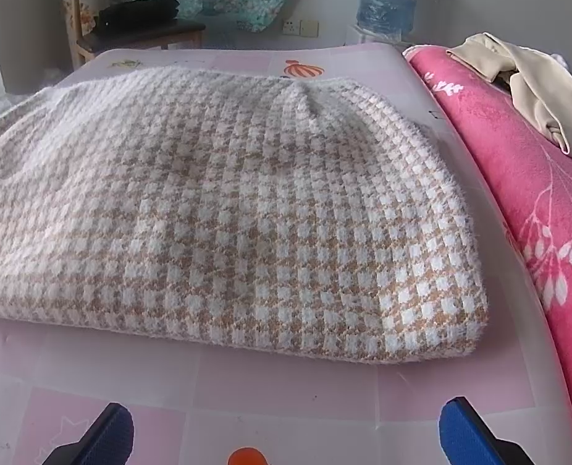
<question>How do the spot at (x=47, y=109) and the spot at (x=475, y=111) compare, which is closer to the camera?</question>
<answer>The spot at (x=47, y=109).</answer>
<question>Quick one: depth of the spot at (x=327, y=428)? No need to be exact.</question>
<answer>About 17 cm.</answer>
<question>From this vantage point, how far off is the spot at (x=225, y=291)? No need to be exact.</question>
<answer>About 19 cm.</answer>
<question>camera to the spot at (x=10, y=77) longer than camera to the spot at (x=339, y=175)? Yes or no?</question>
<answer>Yes.</answer>
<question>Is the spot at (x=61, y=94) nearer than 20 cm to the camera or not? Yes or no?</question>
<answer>No.</answer>
